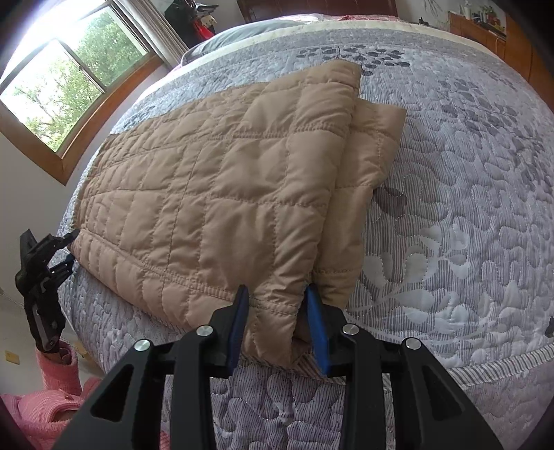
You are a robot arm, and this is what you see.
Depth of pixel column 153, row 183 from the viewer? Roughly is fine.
17 centimeters
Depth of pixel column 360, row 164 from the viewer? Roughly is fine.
12 centimeters
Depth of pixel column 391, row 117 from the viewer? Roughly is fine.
12 centimeters
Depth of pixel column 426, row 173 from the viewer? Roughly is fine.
14 centimeters
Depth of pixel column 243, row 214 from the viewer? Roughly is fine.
12 centimeters
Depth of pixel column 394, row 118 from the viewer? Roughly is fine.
12 centimeters
